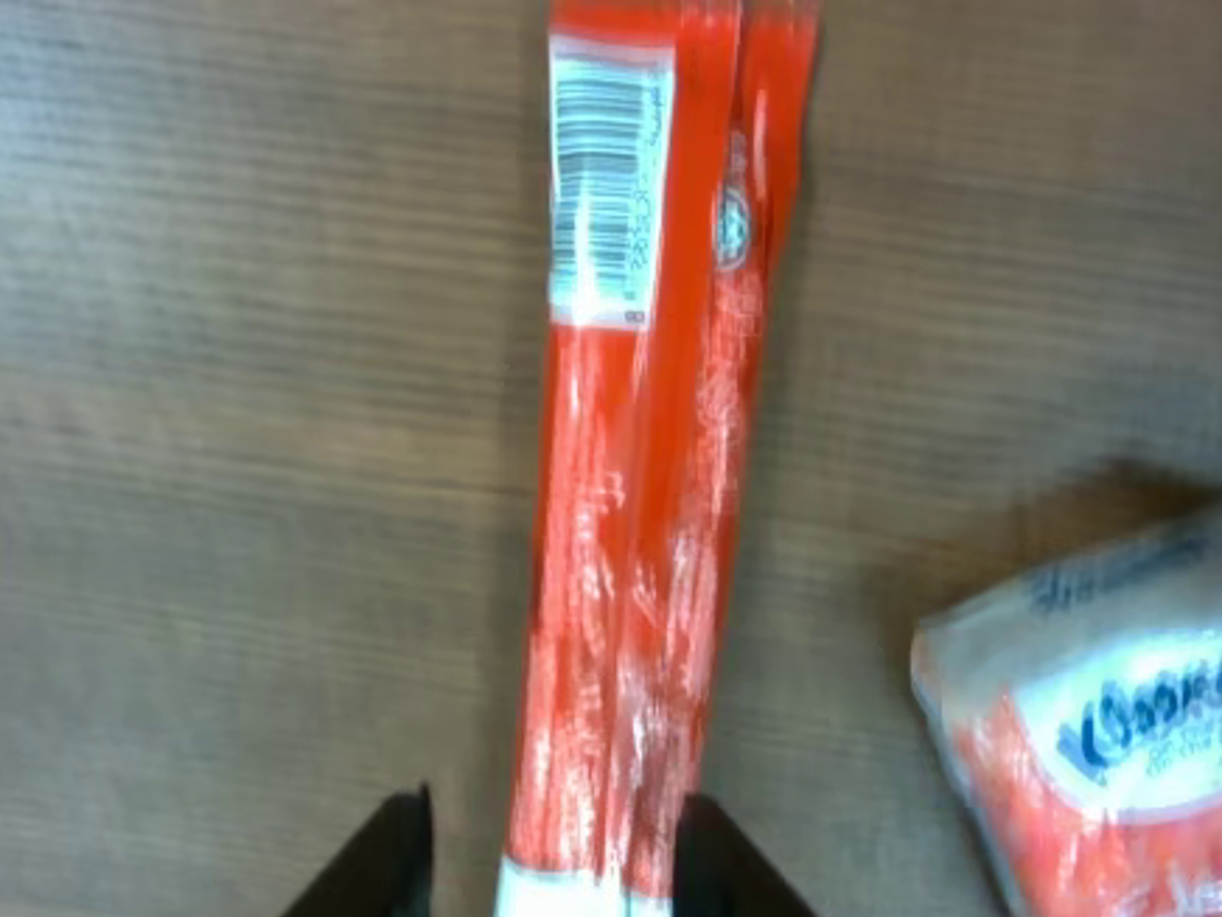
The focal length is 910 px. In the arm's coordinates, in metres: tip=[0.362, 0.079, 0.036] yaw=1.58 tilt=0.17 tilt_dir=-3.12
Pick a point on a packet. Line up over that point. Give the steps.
Packet: pixel (1181, 696)
Spot straight below the gripper: (551, 712)
Error right in the image ≈ 0.081 m
Error up in the image ≈ 0.005 m
Image right, in the arm's axes = (cos(yaw), sin(yaw)) = (cos(1.58), sin(1.58)) = (-0.009, 1.000)
Image up, in the arm's axes = (-sin(yaw), cos(yaw)) = (-1.000, -0.009)
Move = error right × image right + error up × image up = 0.081 × (-0.009, 1.000) + 0.005 × (-1.000, -0.009) = (-0.006, 0.081) m
Goal = tip + move = (0.362, 0.079) + (-0.006, 0.081) = (0.356, 0.160) m
Length of the move = √((-0.006)² + 0.081²) = 0.081 m
Already lined up (within 0.02 m)? 0.081 ≥ 0.02, so no
